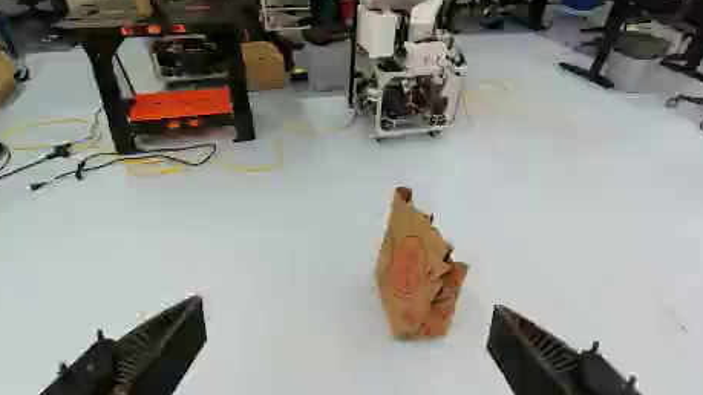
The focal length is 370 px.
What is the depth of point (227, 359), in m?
1.10
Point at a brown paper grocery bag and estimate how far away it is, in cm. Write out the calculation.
Position in the image: (417, 273)
Edge pixels: (403, 339), (433, 220)
Span in the image = √((433 - 403)² + (339 - 220)²) = 123 px
Real span ≈ 37.6 cm
Depth = focal length × real span / span in the image = 370 × 37.6 / 123 = 113.1 cm
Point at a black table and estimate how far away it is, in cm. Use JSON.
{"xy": [175, 29], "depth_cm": 160.8}
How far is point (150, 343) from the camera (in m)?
0.14
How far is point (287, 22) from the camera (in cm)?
356.9
